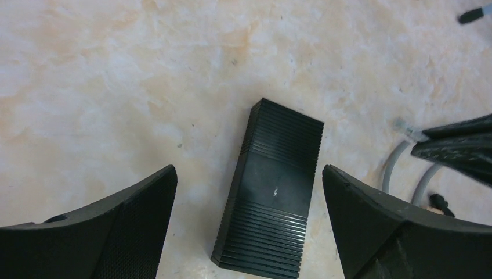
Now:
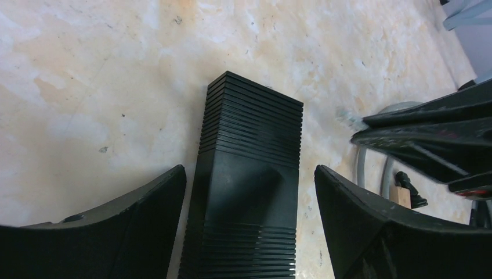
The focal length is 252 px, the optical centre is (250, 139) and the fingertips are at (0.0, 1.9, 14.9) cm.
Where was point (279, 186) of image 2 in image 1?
[295, 183]
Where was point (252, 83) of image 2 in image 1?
[281, 107]
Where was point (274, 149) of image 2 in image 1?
[294, 156]
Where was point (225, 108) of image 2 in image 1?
[259, 124]
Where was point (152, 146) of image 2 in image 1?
[209, 147]
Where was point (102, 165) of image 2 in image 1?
[178, 156]
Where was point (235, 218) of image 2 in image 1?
[258, 200]
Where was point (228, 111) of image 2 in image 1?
[261, 126]
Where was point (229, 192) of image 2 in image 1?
[255, 181]
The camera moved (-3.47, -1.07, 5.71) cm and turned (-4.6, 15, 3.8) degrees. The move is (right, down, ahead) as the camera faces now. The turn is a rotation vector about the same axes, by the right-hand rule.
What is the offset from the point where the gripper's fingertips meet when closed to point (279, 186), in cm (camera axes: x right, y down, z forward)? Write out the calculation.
Match in image 1: (295, 183)
Lens distortion: small
Corrected for the turn = (295, 183) rotated by (4.6, -15, -3.8) degrees = (230, 161)
Disparity in x = 230 - 279 = -49 px
Pixels from centre = 230 - 250 = -20 px
Depth = (focal length · move right - pixels from centre · move ahead) / disparity = (252 · (-3.47) - (-20) · 5.71) / (-49) = (-874.44 - (-114.2)) / (-49) = -760.24 / (-49) = 15.5 cm
Right of the camera = (x - centre x) · depth / focal length = (279 - 250) · 15.5 / 252 = 1.8 cm
Down from the camera = (y - centre y) · depth / focal length = (186 - 139) · 15.5 / 252 = 2.9 cm
Offset = (right, down, depth) - fingertips = (1.8, 2.9, 15.5) - (0.0, 1.9, 14.9) = (1.8, 1.0, 0.6) cm
Between the fingers? maybe
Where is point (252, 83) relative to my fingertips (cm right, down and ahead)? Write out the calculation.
Match in image 1: (281, 107)
Lens distortion: small
Corrected for the turn = (281, 107) rotated by (4.6, -15, -3.8) degrees = (212, 86)
Disparity in x = 212 - 252 = -40 px
Pixels from centre = 212 - 250 = -38 px
Depth = (focal length · move right - pixels from centre · move ahead) / disparity = (252 · (-3.47) - (-38) · 5.71) / (-40) = (-874.44 - (-216.98)) / (-40) = -657.46 / (-40) = 16.4 cm
Right of the camera = (x - centre x) · depth / focal length = (252 - 250) · 16.4 / 252 = 0.1 cm
Down from the camera = (y - centre y) · depth / focal length = (83 - 139) · 16.4 / 252 = -3.6 cm
Offset = (right, down, depth) - fingertips = (0.1, -3.6, 16.4) - (0.0, 1.9, 14.9) = (0.1, -5.5, 1.5) cm
Between the fingers? no
